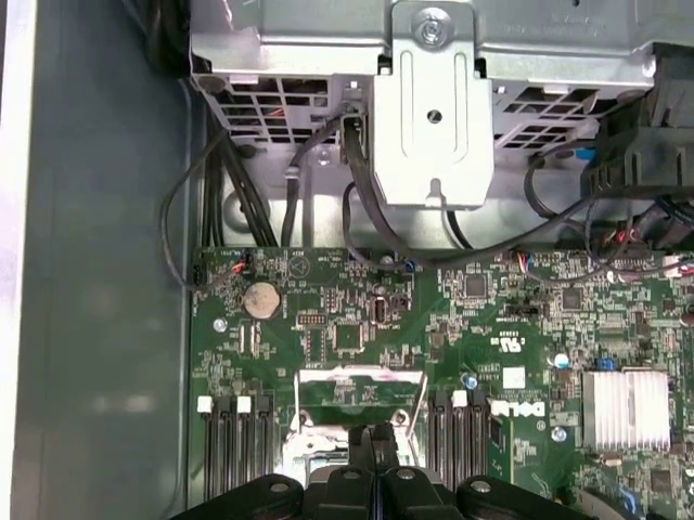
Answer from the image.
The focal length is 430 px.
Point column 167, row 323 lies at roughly 215 mm from the camera.
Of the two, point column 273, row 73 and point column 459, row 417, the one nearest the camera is point column 273, row 73.
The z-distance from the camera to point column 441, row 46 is 174 mm.
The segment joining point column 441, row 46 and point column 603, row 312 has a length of 184 mm.
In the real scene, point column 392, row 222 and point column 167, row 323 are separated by 140 mm, point to point.
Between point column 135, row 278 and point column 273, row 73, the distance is 102 mm.
